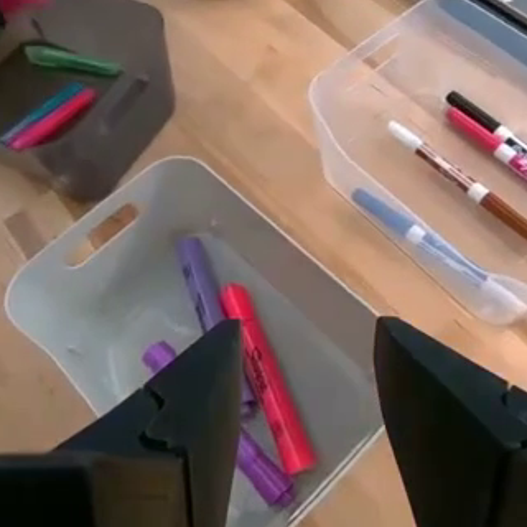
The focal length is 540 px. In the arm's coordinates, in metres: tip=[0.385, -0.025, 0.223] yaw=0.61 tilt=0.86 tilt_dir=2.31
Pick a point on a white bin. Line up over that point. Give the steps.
White bin: pixel (83, 307)
Where the gripper would land: (343, 466)
Error right in the picture ≈ -0.163 m
Error up in the picture ≈ 0.095 m
Picture right, in the arm's axes = (cos(yaw), sin(yaw)) = (cos(0.61), sin(0.61)) = (0.820, 0.573)
Picture up, in the arm's axes = (-sin(yaw), cos(yaw)) = (-0.573, 0.820)
Move = error right * picture right + error up * picture up = -0.163 * (0.820, 0.573) + 0.095 * (-0.573, 0.820) = (-0.188, -0.015) m
Goal = tip + move = (0.385, -0.025) + (-0.188, -0.015) = (0.197, -0.040) m
Distance to move = sqrt((-0.188)^2 + (-0.015)^2) = 0.189 m
Lined up before the move (within 0.02 m)? 0.189 >= 0.02, so no
